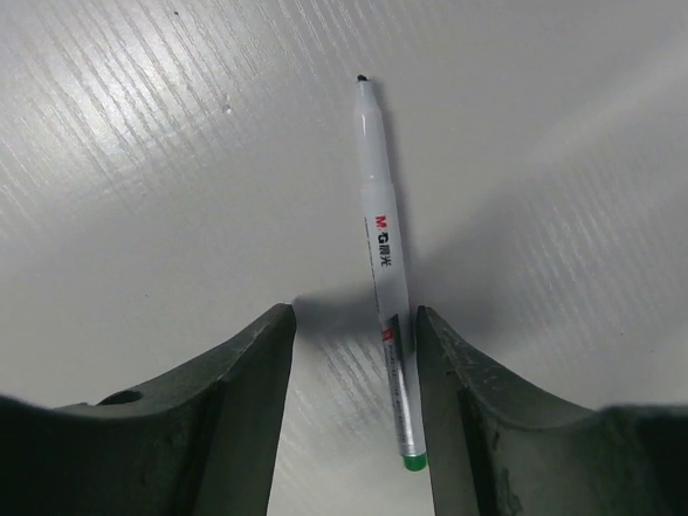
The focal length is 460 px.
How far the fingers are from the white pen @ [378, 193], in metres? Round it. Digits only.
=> 0.04
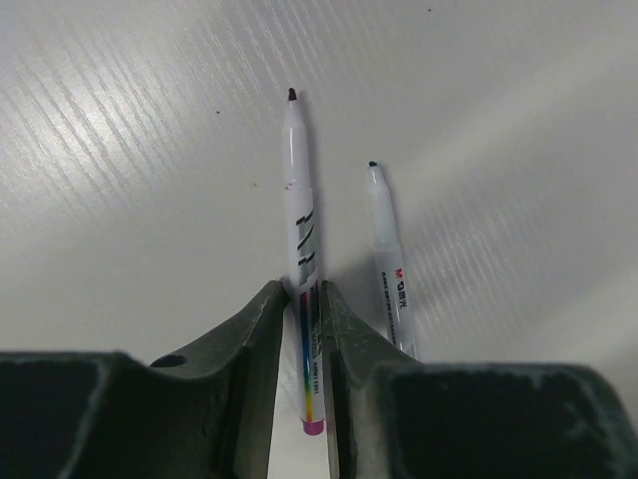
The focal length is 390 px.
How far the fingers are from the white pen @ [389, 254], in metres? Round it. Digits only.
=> 0.03
